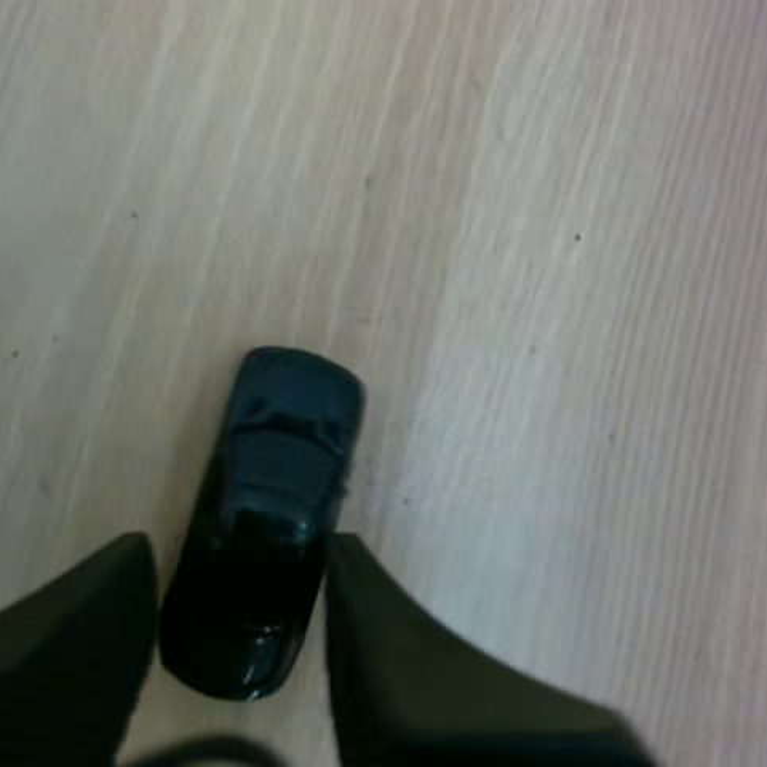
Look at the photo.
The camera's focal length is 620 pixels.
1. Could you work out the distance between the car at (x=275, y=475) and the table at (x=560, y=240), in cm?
9.0
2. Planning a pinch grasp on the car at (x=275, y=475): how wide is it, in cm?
2.6
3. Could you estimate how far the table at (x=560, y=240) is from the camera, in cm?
14.7
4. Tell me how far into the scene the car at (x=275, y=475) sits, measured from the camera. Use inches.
4.5
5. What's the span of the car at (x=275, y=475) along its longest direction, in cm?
6.8
